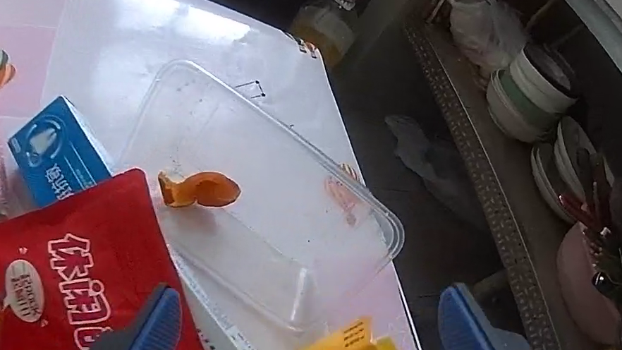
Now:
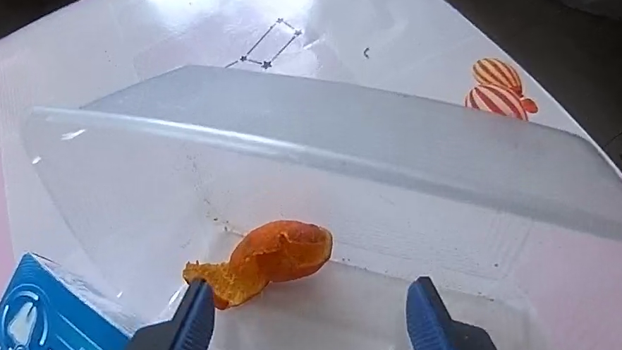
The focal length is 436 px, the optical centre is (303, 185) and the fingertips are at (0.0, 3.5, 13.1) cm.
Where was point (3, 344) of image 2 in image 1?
[23, 147]
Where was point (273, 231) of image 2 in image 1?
[217, 174]
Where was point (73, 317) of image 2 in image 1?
[82, 152]
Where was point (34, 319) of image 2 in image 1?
[52, 140]
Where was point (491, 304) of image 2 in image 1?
[292, 267]
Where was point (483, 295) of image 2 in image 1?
[291, 260]
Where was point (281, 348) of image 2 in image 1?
[185, 237]
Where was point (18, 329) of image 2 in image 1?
[38, 142]
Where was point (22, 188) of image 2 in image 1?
[61, 66]
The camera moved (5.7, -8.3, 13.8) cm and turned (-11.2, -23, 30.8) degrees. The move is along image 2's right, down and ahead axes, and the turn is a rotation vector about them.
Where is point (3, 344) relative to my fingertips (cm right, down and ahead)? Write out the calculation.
In image 1: (23, 147)
Lens distortion: too large to triangulate
Depth by eye ~ 14.1 cm
Right of the camera ~ -12.5 cm
Down from the camera ~ 6.6 cm
From the fingertips = (right, down, depth) - fingertips = (-12.5, 6.6, 14.1) - (0.0, 3.5, 13.1) = (-12.5, 3.1, 1.0) cm
Between the fingers? no
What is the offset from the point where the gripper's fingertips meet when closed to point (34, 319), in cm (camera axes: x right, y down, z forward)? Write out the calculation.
In image 1: (52, 140)
Lens distortion: too large to triangulate
Depth by eye ~ 14.2 cm
Right of the camera ~ -10.6 cm
Down from the camera ~ 5.3 cm
From the fingertips = (right, down, depth) - fingertips = (-10.6, 5.3, 14.2) - (0.0, 3.5, 13.1) = (-10.6, 1.8, 1.1) cm
Between the fingers? no
